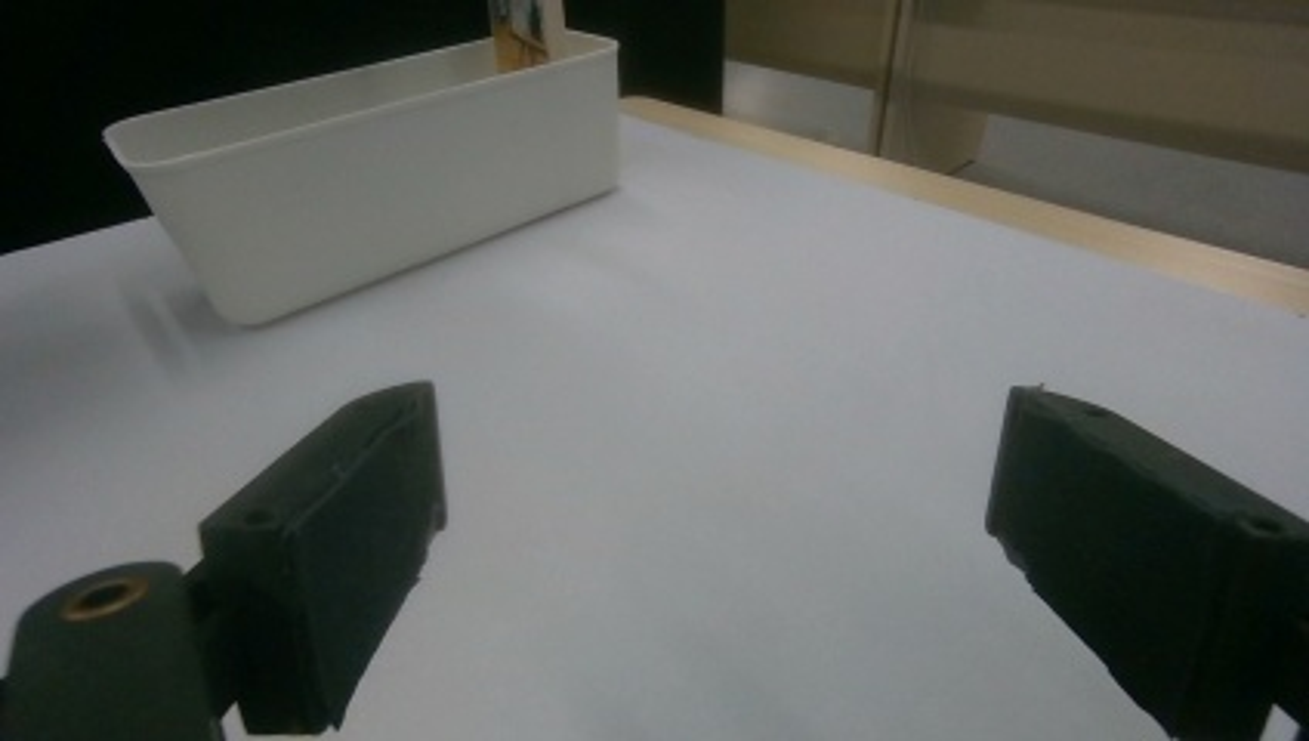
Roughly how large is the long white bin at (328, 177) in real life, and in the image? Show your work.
True size ≈ 25.8 cm
Edge pixels: (163, 227), (615, 127)
Size in pixels = √((615 - 163)² + (227 - 127)²) = 463 px
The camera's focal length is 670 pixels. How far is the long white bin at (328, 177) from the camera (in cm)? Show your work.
Depth = focal length × true size / size in pixels = 670 × 25.8 / 463 = 37.3 cm
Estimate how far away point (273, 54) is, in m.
0.580
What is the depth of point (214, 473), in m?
0.274
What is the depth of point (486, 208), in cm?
40.8
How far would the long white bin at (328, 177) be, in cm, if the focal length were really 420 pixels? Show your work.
Depth = focal length × true size / size in pixels = 420 × 25.8 / 463 = 23.4 cm
